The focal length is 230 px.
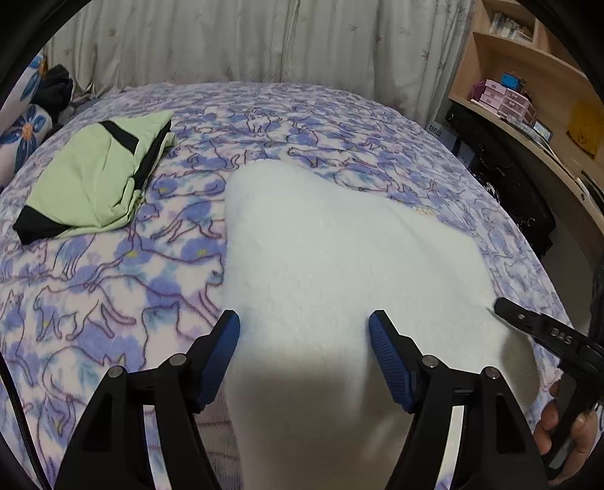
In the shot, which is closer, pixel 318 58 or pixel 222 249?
pixel 222 249

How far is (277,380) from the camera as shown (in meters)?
0.100

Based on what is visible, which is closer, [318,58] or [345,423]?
[345,423]

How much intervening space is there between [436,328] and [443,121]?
1.350m

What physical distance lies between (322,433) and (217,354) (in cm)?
6.6

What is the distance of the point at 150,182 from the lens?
0.929ft

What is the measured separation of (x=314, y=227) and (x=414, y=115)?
1211mm

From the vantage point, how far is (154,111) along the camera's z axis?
1.538ft

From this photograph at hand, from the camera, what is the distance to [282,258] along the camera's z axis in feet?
0.468

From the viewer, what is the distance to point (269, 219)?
6.44 inches

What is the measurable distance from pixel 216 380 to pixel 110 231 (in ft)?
0.857

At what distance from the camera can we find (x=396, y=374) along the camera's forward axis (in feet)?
0.249

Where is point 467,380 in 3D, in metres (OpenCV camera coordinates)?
(0.063, 0.047, 0.062)

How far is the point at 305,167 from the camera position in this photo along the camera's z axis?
0.362 m

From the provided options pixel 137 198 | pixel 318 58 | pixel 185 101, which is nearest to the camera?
pixel 137 198

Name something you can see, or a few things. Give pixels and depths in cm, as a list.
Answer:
- bed (113,283): 17.9 cm
- white garment (339,264): 14.9 cm

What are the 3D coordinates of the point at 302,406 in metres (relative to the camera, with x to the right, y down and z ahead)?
(0.001, 0.072, 0.096)

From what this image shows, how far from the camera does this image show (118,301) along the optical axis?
0.170 m
